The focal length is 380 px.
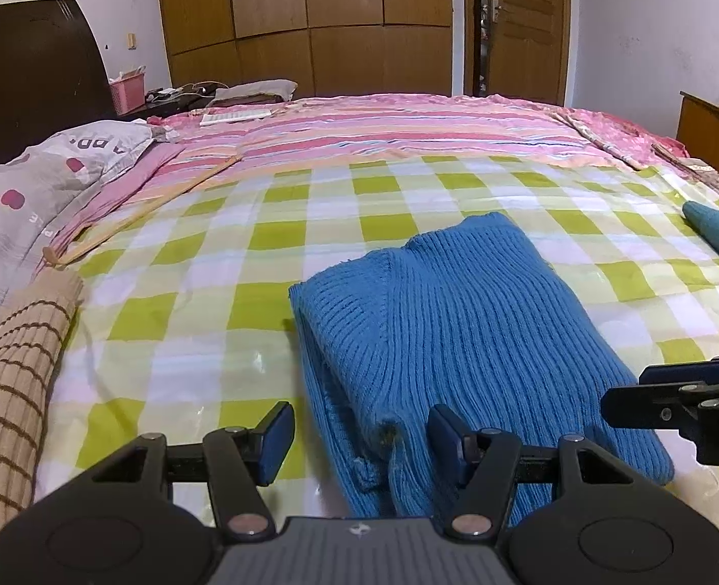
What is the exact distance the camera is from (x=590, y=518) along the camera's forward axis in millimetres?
51

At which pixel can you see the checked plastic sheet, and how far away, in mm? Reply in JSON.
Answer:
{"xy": [192, 326], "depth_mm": 270}

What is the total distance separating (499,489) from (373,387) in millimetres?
97

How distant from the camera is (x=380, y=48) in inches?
73.15

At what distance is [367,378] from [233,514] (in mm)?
111

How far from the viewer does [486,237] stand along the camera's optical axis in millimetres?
283

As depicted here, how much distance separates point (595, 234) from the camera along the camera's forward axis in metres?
0.36

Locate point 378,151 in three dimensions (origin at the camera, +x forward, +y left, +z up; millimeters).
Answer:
(603, -31, 234)

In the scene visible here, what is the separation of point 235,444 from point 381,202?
366 millimetres

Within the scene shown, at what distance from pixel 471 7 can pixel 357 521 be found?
2.99 m

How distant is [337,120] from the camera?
823mm

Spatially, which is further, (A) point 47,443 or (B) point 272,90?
(B) point 272,90

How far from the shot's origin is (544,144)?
0.67m

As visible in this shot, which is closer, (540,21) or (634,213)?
(634,213)

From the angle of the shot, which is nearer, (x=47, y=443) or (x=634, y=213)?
(x=47, y=443)

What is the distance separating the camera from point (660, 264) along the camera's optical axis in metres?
0.32

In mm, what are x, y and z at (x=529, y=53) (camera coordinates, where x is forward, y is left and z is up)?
(2216, -1246, 1802)

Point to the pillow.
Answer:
(24, 198)

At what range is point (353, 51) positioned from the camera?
1857 mm
